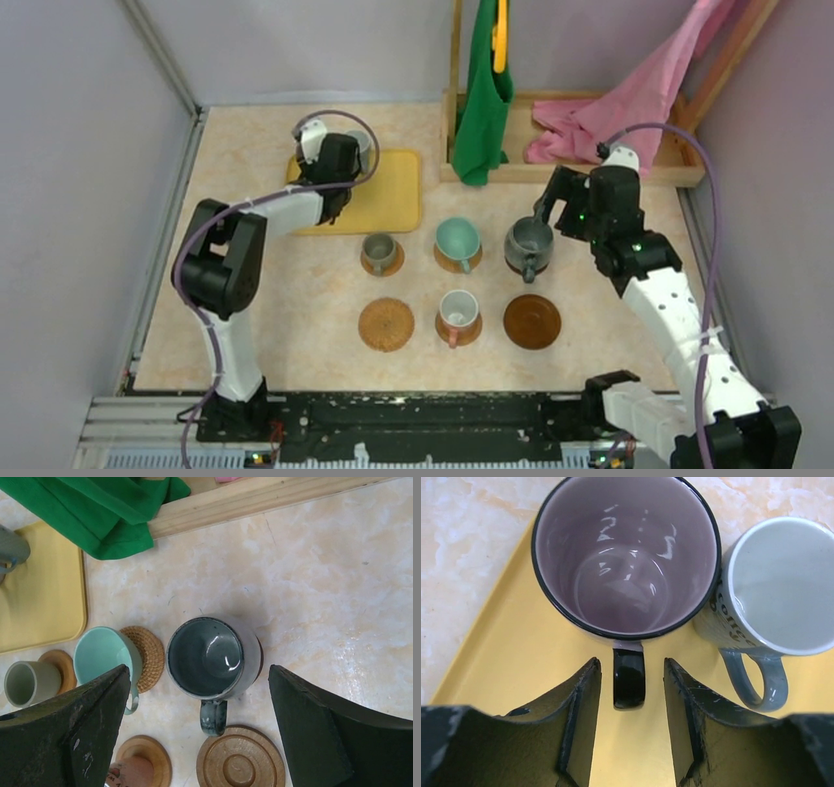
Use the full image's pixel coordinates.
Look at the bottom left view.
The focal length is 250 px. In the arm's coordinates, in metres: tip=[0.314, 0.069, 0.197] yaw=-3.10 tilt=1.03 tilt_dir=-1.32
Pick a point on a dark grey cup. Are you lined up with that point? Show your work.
Dark grey cup: at (210, 658)
Where the gripper would land if it went straight down: (249, 666)
Error right in the image ~ -0.048 m
Error up in the image ~ 0.011 m
Image right, in the arm's axes = (cos(yaw), sin(yaw)) = (cos(-3.10), sin(-3.10)) = (-0.999, -0.042)
Image up, in the arm's axes = (-sin(yaw), cos(yaw)) = (0.042, -0.999)
Move = error right * image right + error up * image up = -0.048 * (-0.999, -0.042) + 0.011 * (0.042, -0.999) = (0.048, -0.009) m
New position = tip + move = (0.314, 0.069) + (0.048, -0.009) = (0.362, 0.060) m
Distance to move = sqrt(0.048**2 + (-0.009)**2) = 0.049 m
Lined up (within 0.02 m)? 0.049 >= 0.02, so no
